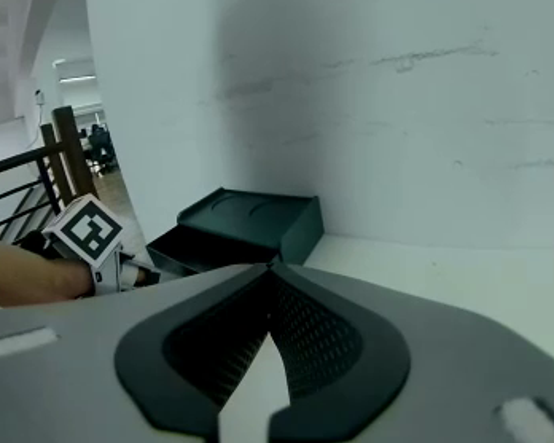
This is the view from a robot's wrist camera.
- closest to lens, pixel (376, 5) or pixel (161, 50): pixel (376, 5)
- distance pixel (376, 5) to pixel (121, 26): 27.5 in
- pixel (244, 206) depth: 18.5 in
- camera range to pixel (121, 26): 18.4 in
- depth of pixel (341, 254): 16.4 in
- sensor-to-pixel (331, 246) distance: 17.1 in
